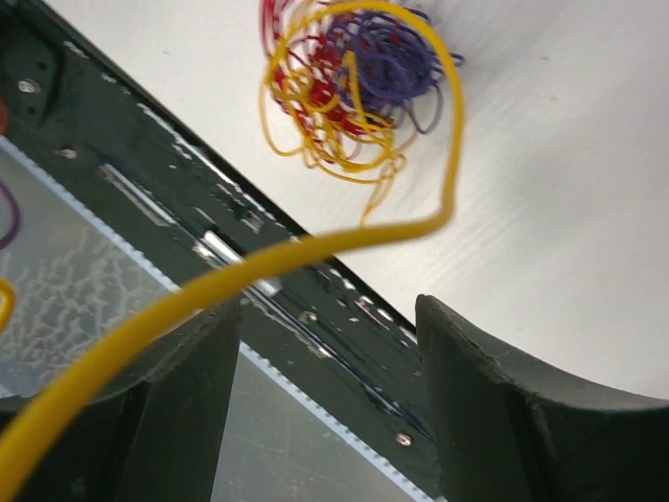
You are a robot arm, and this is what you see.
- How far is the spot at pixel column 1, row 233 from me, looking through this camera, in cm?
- ~43.4 cm
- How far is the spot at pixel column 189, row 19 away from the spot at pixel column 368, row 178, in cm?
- ~15.1 cm
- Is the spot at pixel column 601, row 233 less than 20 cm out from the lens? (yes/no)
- no
